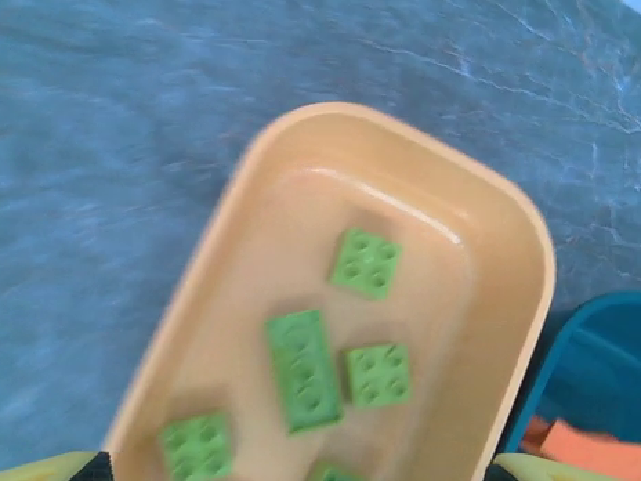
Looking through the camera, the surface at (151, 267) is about 0.30 m away.
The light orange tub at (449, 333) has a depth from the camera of 0.32 m.
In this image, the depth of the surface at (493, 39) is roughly 0.36 m.
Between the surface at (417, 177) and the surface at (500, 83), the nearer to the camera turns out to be the surface at (417, 177).
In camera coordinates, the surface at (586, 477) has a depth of 0.08 m.
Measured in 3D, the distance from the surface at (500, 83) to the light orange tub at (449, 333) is 0.16 m.
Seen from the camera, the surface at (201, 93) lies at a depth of 0.32 m.
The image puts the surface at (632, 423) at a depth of 0.34 m.
